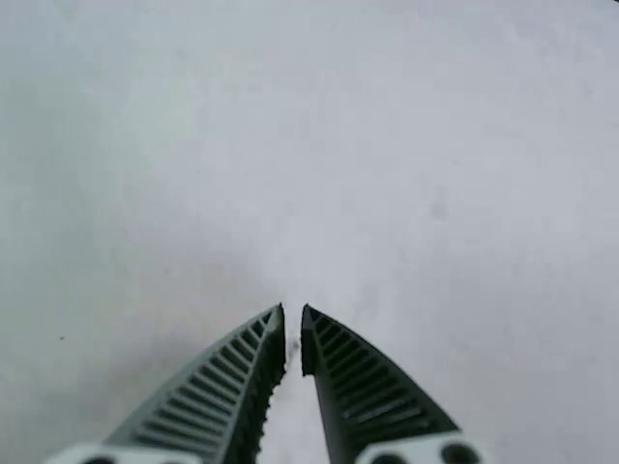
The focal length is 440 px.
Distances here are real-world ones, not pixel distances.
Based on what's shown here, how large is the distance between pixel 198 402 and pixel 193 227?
0.096m

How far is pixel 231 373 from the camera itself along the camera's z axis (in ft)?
0.320

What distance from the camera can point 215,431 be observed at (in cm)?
8.2

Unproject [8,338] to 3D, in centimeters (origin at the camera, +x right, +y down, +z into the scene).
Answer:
(-10.2, 3.6, 14.8)

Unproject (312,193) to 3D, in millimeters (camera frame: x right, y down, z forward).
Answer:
(1, -17, 189)

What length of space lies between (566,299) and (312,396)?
12.1 cm

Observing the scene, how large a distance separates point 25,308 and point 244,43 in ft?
0.483

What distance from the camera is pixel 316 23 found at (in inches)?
8.81

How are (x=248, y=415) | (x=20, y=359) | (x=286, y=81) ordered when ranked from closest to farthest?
(x=248, y=415)
(x=20, y=359)
(x=286, y=81)

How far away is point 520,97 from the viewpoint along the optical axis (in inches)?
9.12

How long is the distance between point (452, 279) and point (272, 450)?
98 mm

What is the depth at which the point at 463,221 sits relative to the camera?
0.649 feet

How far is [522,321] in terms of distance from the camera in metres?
0.185

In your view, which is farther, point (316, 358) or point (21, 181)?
point (21, 181)

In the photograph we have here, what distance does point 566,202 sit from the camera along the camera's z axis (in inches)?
8.33

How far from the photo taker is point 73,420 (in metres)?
0.143

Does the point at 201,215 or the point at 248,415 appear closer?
the point at 248,415

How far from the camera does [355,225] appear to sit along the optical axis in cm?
18.7

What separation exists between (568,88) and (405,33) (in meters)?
0.095

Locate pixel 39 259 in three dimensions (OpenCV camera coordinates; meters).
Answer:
(-0.098, 0.010, 0.159)

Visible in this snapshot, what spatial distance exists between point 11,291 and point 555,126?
0.840 feet

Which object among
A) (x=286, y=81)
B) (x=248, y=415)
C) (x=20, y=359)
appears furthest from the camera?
(x=286, y=81)

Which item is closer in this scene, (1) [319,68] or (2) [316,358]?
(2) [316,358]
